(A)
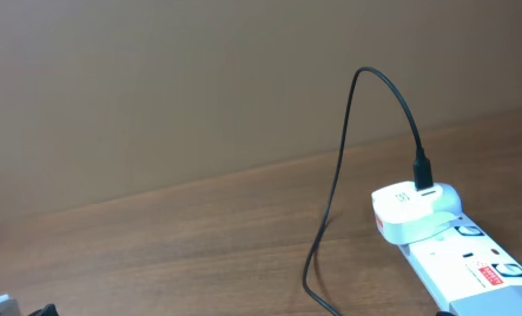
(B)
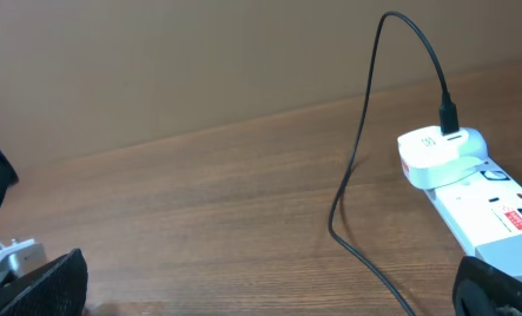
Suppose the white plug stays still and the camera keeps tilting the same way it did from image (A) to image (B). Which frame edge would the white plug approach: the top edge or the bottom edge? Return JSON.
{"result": "the top edge"}

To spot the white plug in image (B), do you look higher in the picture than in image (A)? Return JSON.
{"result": "yes"}

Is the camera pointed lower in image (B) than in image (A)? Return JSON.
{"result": "yes"}

